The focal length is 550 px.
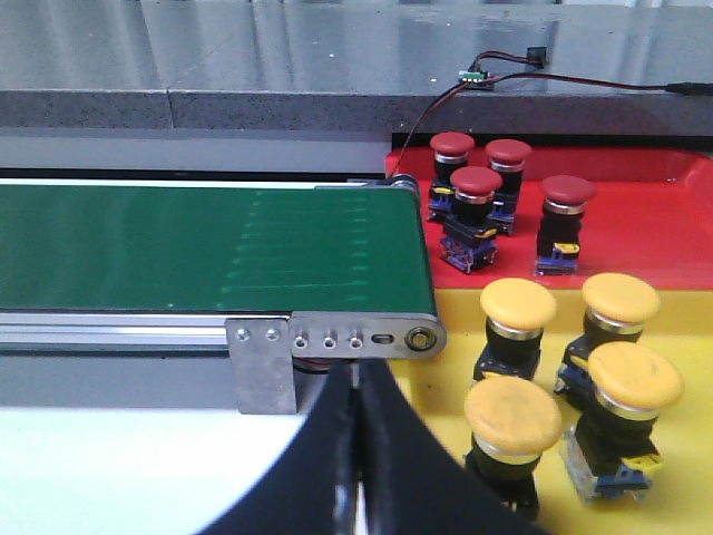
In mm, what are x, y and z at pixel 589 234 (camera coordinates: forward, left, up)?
(489, -210, 18)

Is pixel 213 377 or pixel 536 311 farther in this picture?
pixel 213 377

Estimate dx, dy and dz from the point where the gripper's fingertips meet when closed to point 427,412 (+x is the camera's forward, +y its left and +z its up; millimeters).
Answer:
(202, -40, -60)

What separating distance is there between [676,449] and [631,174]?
0.357 m

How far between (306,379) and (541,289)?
0.149 metres

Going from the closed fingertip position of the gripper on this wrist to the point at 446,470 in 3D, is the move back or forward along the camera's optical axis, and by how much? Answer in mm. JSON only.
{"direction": "back", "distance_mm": 43}

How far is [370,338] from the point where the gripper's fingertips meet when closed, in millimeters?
171

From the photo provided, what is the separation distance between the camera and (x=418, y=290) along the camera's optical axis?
0.303 metres

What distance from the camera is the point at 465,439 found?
0.303 metres

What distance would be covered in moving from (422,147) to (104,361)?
0.365 metres

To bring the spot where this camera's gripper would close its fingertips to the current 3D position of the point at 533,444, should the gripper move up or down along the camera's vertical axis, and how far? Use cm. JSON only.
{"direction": "down", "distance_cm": 4.0}

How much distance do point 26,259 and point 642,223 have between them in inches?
19.36

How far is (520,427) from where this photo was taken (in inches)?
8.41

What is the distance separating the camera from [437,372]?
13.58 inches

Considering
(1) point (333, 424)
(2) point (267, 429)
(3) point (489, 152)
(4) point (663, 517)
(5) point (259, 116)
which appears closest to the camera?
(1) point (333, 424)

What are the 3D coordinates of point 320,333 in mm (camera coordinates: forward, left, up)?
(285, 17, -41)

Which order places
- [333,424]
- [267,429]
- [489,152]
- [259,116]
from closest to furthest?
1. [333,424]
2. [267,429]
3. [489,152]
4. [259,116]

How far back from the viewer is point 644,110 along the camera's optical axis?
0.532 m

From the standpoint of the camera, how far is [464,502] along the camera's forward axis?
6.6 centimetres

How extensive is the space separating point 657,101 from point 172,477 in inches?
20.53

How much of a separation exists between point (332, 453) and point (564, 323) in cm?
33.3

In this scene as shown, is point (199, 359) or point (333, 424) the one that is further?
point (199, 359)

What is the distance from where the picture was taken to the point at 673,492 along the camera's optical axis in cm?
27.3

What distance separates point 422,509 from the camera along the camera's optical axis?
0.210 ft

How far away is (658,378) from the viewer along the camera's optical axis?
0.234 m

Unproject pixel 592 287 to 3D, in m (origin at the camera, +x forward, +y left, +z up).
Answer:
(0.290, -0.126, -0.017)
